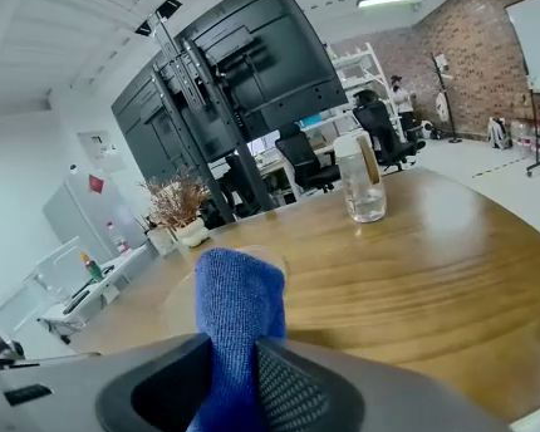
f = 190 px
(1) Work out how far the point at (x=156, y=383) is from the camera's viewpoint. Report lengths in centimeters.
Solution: I'd say 4.6 centimeters.
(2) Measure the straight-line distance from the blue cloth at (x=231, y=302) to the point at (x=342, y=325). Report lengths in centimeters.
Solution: Roughly 15.3 centimeters in a straight line.
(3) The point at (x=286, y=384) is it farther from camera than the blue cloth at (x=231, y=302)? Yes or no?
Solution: No.
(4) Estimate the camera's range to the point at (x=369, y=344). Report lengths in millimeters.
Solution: 154 millimeters or so.
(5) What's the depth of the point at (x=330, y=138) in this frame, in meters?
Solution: 3.389 meters, roughly.
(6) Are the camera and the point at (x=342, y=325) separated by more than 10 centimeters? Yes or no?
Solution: Yes.
